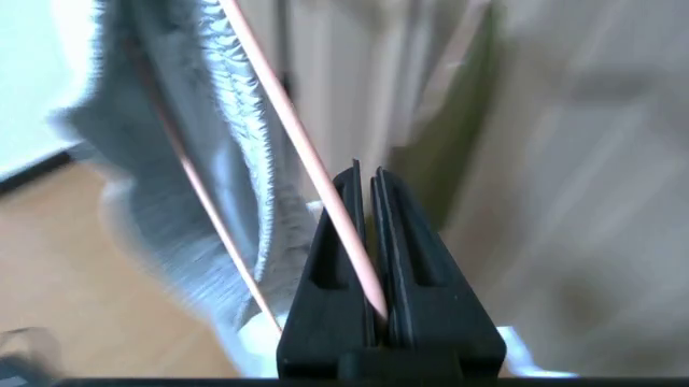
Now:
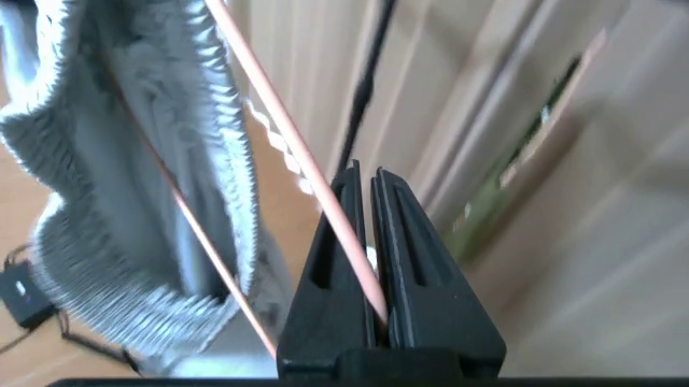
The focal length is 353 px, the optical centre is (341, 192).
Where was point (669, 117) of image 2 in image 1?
[579, 29]
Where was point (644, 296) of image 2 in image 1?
[601, 199]
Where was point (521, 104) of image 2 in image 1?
[443, 51]
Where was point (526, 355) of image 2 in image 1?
[517, 280]
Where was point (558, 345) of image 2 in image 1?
[541, 264]
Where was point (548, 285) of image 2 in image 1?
[517, 214]
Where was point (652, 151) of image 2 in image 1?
[573, 65]
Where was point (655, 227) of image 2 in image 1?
[594, 135]
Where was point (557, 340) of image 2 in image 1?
[538, 260]
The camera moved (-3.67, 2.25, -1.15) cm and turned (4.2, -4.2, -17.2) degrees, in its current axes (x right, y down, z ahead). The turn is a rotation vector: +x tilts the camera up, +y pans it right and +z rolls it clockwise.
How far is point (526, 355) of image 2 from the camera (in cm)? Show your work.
Match in image 1: (517, 280)
Lens distortion: small
Corrected for the turn = (517, 280) rotated by (-4.2, 4.2, 17.2) degrees = (515, 367)
Parallax in y = 367 − 355 = 12 px
Pixels from centre = 367 − 192 = 175 px
Depth = (focal length × move down − pixels from centre × move ahead) ÷ parallax = (353 × 2.25 − 175 × (-1.15)) ÷ 12 = (794.25 − (-201.25)) ÷ 12 = 995.5 ÷ 12 = 83.0 cm
